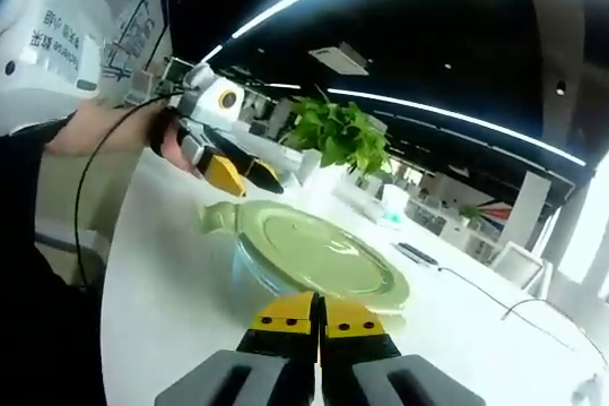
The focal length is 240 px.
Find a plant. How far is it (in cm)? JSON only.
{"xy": [335, 129], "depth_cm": 69.1}
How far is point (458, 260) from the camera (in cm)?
74.5
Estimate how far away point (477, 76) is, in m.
2.548
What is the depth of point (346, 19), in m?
2.863
